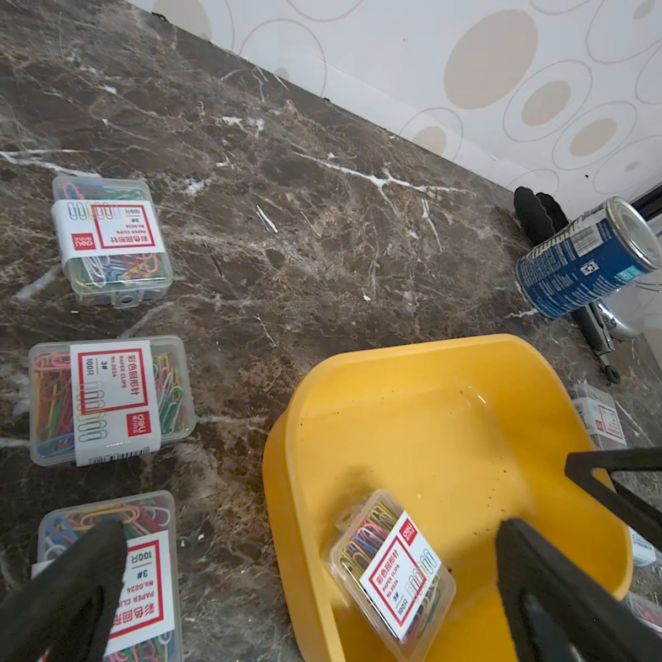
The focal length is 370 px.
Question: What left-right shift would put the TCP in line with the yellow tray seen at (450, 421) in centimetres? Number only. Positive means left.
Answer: -11.6

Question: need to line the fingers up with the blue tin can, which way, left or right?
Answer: right

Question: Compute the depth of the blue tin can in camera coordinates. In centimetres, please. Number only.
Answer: 38.2

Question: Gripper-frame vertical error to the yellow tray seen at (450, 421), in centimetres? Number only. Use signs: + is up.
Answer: -11.0

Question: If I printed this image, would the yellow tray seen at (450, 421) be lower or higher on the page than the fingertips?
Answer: higher

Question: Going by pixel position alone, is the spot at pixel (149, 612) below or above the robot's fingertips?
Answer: below

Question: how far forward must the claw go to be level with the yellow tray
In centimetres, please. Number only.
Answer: 17.4

